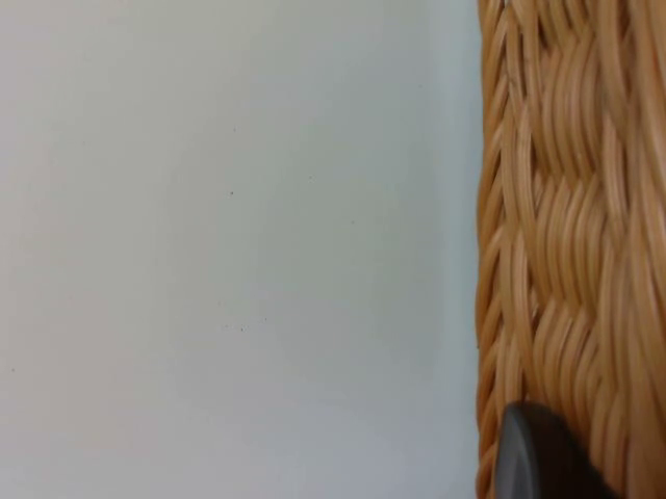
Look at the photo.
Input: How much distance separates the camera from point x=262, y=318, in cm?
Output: About 27.9 cm from the camera.
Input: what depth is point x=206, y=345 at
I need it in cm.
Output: I'd estimate 26.7 cm.
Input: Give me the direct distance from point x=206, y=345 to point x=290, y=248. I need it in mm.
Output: Close to 56 mm.
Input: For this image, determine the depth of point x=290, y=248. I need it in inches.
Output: 11.3 in, roughly.
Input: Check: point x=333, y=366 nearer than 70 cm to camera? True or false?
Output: True
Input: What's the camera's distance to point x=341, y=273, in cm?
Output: 29.8 cm from the camera.
